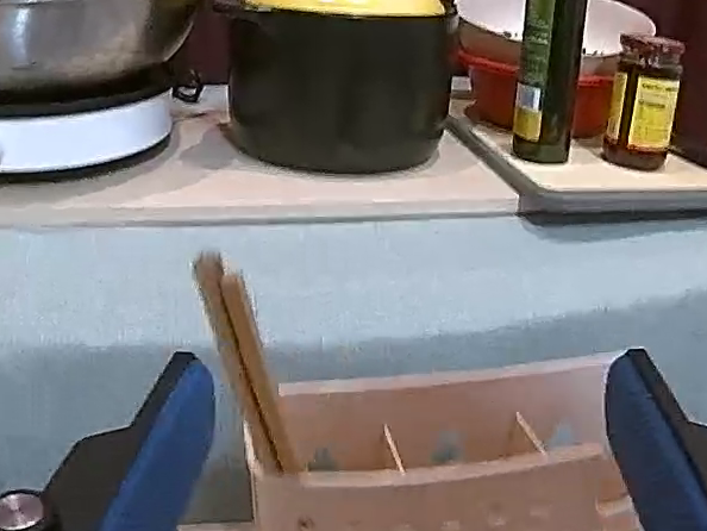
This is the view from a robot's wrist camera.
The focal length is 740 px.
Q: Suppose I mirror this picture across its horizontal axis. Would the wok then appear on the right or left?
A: Left.
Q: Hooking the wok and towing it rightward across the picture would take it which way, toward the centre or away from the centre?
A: Toward the centre.
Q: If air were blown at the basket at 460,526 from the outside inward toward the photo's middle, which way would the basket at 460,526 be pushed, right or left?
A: Left.
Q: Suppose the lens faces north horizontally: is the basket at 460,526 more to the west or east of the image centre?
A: East.
